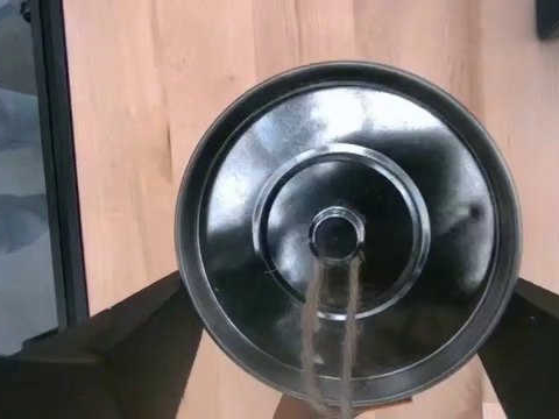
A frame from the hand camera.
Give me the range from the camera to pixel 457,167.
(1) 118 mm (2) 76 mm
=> 2
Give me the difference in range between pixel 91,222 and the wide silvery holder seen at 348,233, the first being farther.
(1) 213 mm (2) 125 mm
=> 2
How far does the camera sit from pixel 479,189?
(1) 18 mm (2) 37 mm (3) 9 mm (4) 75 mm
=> 4
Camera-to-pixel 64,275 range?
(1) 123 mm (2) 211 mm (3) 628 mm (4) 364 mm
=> 2
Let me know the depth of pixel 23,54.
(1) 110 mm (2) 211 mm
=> 2
